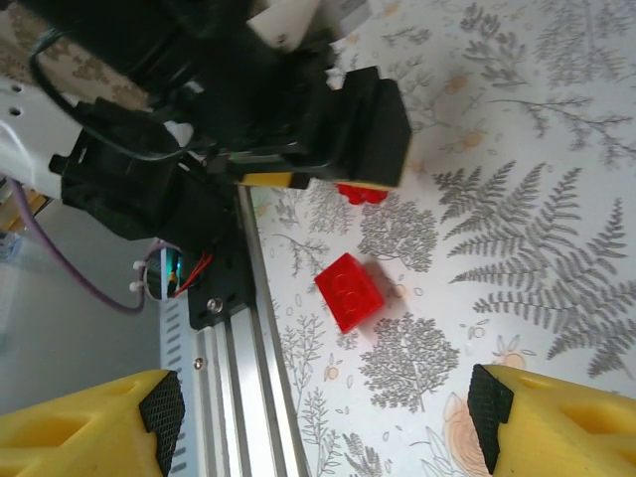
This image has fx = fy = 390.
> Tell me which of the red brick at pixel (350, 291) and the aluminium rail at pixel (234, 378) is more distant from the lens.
The aluminium rail
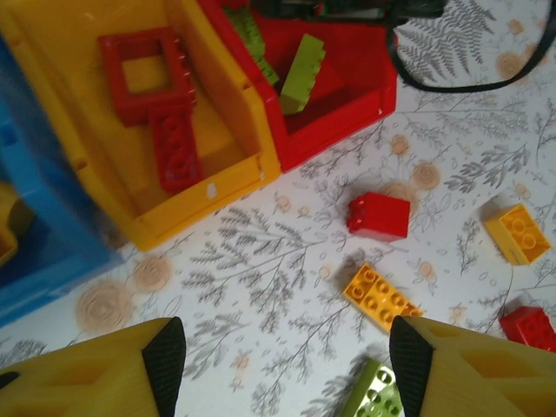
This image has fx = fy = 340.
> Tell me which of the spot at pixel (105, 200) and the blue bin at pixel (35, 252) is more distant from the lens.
The blue bin at pixel (35, 252)
